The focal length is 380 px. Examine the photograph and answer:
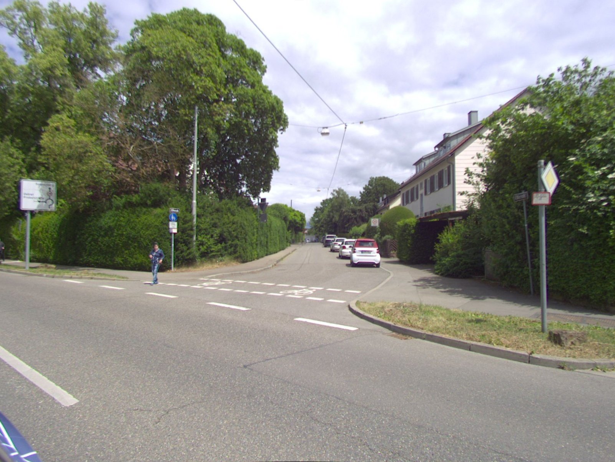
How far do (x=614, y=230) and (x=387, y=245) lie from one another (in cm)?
2045

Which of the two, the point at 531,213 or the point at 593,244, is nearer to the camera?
the point at 593,244

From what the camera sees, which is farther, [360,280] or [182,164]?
[182,164]

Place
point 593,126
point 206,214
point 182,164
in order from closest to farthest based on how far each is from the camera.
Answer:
point 593,126 < point 206,214 < point 182,164

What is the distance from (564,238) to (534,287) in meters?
1.73

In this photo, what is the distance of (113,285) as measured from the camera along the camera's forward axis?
547 inches

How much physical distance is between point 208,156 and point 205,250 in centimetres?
709

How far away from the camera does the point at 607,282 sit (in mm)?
8366

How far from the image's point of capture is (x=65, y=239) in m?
23.9

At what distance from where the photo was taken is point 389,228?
29.4m

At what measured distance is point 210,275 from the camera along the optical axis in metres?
17.4

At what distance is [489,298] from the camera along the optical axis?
33.3 feet

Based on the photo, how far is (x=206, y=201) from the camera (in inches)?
839

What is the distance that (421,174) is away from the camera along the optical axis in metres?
33.4

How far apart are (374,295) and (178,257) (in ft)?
37.9

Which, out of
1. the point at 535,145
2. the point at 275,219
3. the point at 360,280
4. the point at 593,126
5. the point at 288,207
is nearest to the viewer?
the point at 593,126

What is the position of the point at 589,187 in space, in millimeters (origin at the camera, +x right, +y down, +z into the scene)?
(6392, -954, 8803)

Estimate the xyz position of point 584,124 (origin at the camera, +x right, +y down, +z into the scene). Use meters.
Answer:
(6.61, -2.45, 9.25)

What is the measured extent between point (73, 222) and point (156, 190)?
26.8ft

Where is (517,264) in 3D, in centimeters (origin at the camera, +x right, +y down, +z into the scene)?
(615, 94, 1136)

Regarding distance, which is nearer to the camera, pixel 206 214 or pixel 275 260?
pixel 206 214

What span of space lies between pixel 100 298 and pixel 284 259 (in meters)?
19.8

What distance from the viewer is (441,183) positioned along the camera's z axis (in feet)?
98.2
